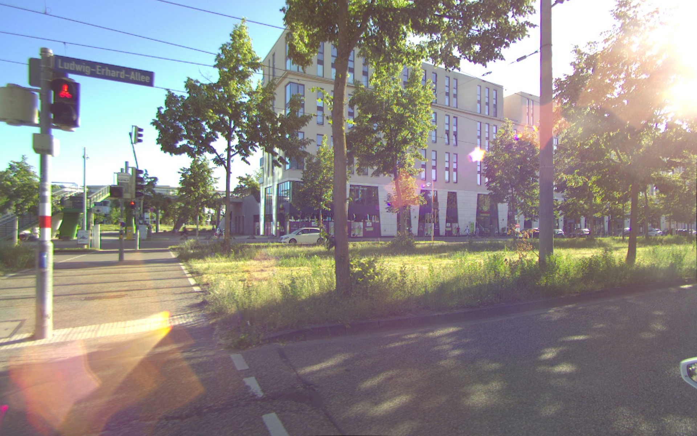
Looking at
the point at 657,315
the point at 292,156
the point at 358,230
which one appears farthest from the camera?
the point at 358,230

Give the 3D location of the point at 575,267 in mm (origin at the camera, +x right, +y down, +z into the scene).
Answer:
(5323, 1072, 8458)

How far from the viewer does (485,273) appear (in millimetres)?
7726

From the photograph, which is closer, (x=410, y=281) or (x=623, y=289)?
(x=410, y=281)

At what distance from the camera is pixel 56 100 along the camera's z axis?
14.5 feet

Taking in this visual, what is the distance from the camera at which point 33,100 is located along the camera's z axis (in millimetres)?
4382

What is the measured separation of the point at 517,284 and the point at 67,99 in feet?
25.3

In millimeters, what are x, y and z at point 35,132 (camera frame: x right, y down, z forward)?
(-3840, -1029, 4354)

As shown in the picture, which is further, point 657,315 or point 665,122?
point 665,122

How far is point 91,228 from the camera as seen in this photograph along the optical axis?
24.4 meters

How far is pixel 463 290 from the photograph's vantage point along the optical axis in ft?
20.9

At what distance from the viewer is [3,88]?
14.0 feet

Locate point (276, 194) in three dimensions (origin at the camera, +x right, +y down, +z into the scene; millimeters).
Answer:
(-9898, -3305, 47562)

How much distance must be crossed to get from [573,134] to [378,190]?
128ft

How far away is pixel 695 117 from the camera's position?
9614mm

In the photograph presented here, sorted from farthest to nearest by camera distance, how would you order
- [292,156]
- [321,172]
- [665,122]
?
[321,172], [292,156], [665,122]

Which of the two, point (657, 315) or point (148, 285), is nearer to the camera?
point (657, 315)

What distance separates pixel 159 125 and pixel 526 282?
14808 mm

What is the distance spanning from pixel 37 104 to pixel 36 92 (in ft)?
0.44

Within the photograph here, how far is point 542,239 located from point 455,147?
168 ft

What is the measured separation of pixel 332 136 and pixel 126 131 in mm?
16368

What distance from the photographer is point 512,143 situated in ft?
82.3

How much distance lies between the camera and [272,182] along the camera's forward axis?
48240mm
